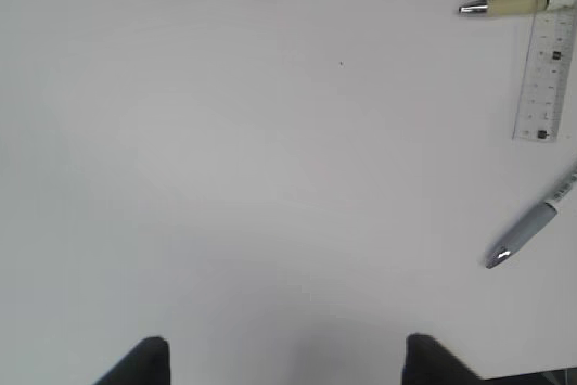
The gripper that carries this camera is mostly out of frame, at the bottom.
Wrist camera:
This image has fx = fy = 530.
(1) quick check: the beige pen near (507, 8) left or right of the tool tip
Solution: Right.
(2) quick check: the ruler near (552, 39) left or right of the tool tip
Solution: Right.
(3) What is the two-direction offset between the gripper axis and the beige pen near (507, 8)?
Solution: Right 142 mm, then up 84 mm.
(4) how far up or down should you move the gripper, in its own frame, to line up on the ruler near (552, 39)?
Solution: Up 65 mm.
